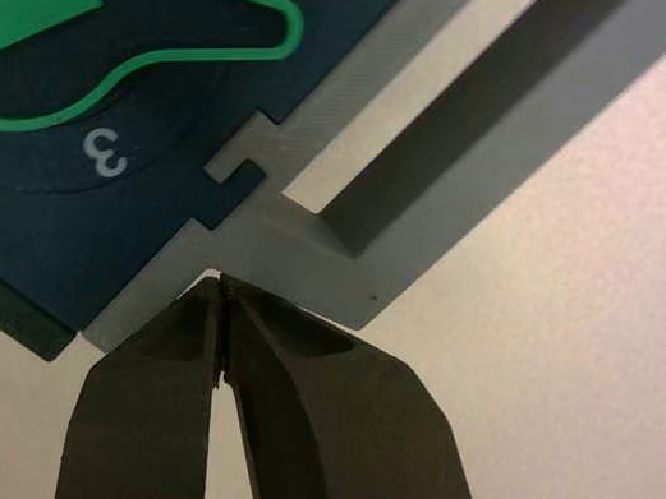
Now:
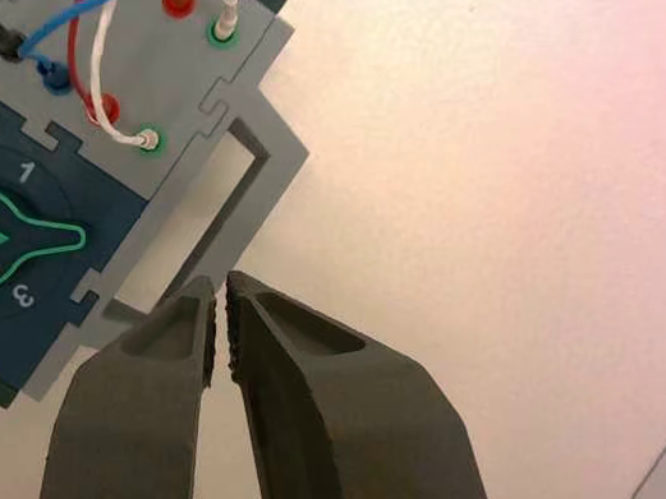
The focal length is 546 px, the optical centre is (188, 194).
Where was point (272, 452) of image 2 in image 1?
on the gripper
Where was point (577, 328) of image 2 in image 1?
out of view
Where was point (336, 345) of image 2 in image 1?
on the gripper
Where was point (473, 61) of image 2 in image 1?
out of view
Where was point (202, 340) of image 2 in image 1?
on the gripper
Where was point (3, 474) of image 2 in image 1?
out of view
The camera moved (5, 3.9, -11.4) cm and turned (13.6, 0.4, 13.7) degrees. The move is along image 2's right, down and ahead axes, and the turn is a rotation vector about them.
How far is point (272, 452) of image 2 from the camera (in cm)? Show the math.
Match in image 1: it moves with the camera, so can't triangulate
Depth ≈ 10.6 cm
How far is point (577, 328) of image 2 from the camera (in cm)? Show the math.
Match in image 1: out of view, so can't triangulate
Depth ≈ 34.5 cm
